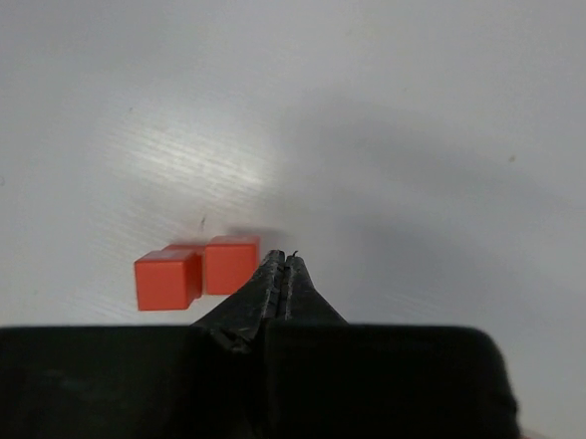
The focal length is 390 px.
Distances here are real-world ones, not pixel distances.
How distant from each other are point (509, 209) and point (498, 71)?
0.321 feet

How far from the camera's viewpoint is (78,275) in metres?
0.282

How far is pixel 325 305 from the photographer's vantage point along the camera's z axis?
0.093m

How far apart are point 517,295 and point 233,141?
23.7cm

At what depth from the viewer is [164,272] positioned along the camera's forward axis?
8.69 inches

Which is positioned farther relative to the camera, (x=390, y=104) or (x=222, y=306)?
(x=390, y=104)

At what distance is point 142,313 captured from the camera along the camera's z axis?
0.287 m

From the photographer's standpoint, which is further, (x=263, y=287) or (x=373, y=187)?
(x=373, y=187)

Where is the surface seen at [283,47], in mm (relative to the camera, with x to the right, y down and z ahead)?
(-6, -116, 263)

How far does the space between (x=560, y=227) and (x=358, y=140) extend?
16.4cm

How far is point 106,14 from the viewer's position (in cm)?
25.9

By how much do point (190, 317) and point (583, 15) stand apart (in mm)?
348

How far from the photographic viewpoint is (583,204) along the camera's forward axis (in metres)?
0.279

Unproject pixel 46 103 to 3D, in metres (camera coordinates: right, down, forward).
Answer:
(-0.167, -0.079, 0.266)

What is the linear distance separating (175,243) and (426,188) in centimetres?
18.2

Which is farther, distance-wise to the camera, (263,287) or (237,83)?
(237,83)

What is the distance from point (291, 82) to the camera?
10.48 inches

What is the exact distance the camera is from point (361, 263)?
0.283 m

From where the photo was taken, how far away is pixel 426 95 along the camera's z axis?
0.880ft

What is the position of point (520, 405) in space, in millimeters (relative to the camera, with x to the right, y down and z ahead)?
(177, 145, 298)

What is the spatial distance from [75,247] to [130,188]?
0.059m
